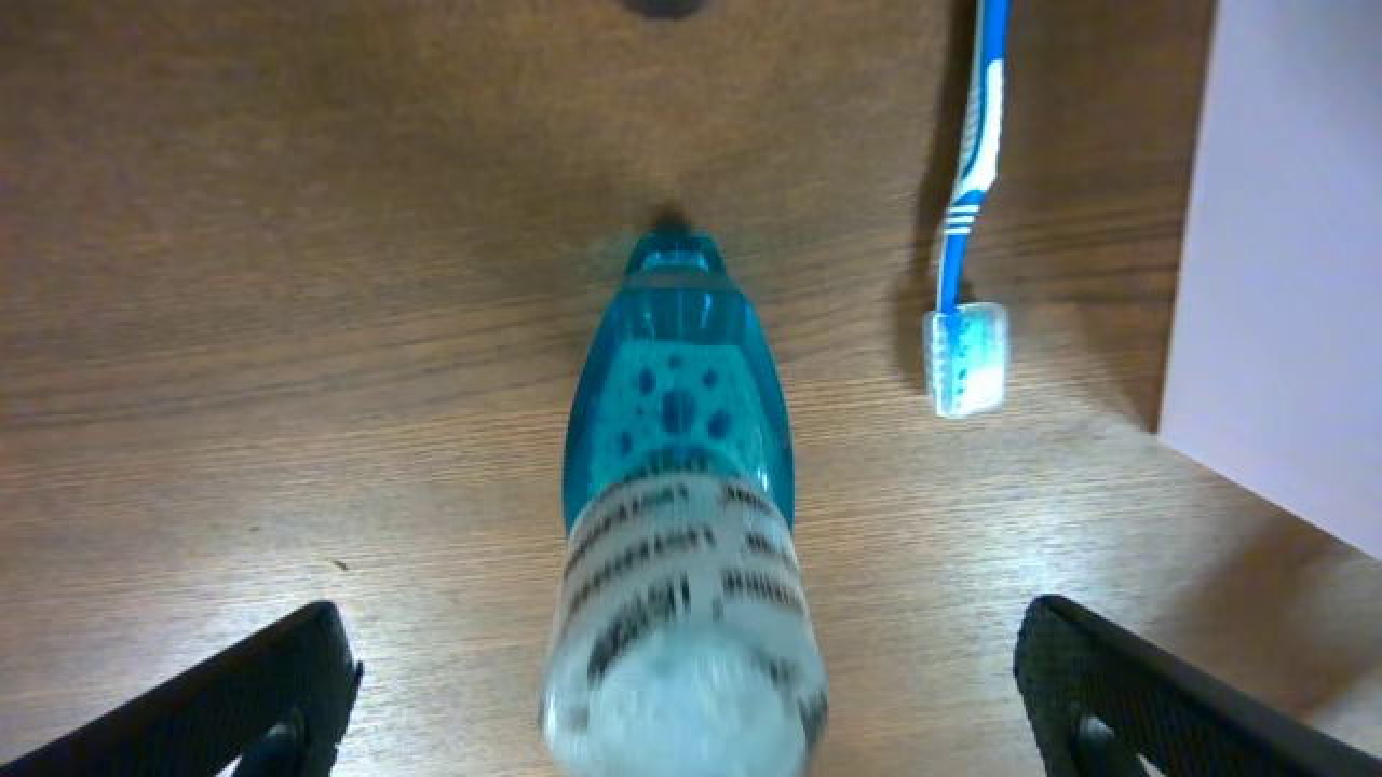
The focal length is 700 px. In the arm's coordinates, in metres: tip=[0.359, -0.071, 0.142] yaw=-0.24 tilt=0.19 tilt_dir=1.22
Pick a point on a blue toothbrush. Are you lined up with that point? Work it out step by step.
Blue toothbrush: at (962, 326)
Spot straight below the gripper: (685, 636)
Error right in the picture ~ 0.091 m
Error up in the picture ~ 0.017 m
Picture right, in the arm's axes = (cos(yaw), sin(yaw)) = (cos(-0.24), sin(-0.24)) = (0.971, -0.238)
Picture up, in the arm's axes = (-sin(yaw), cos(yaw)) = (0.238, 0.971)
Move = error right * picture right + error up * picture up = 0.091 * (0.971, -0.238) + 0.017 * (0.238, 0.971) = (0.092, -0.005) m
New position = tip + move = (0.359, -0.071) + (0.092, -0.005) = (0.451, -0.076) m
Length of the move = sqrt(0.092**2 + (-0.005)**2) = 0.092 m
Lined up (within 0.02 m)? 0.092 >= 0.02, so no
